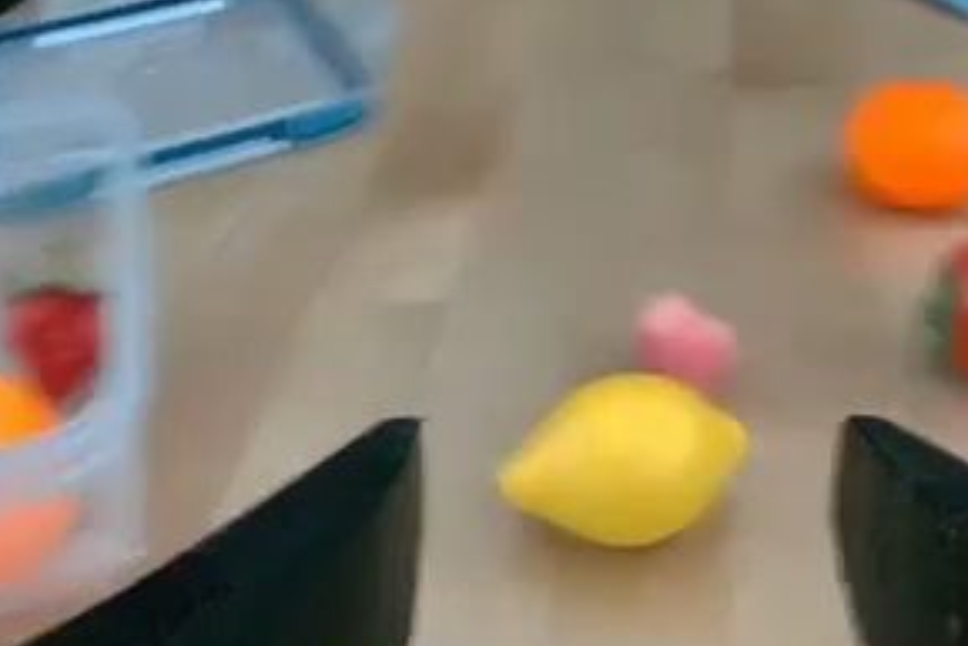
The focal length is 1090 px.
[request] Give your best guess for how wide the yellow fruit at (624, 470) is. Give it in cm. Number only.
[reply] 4.4
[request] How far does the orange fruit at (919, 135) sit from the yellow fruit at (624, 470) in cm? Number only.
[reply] 19.4
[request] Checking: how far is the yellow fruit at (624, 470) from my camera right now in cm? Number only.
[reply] 26.4
